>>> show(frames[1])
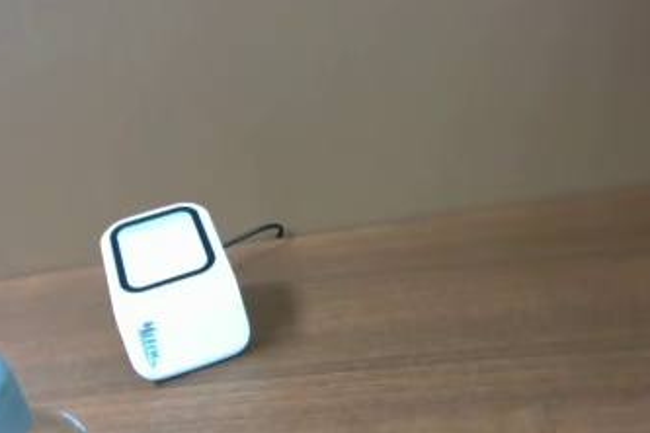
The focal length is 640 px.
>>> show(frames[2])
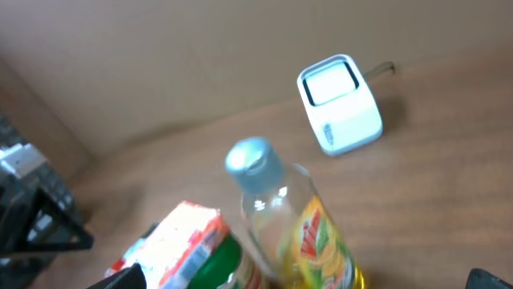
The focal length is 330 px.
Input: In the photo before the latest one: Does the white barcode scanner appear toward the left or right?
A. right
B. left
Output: B
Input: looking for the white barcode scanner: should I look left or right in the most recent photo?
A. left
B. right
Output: B
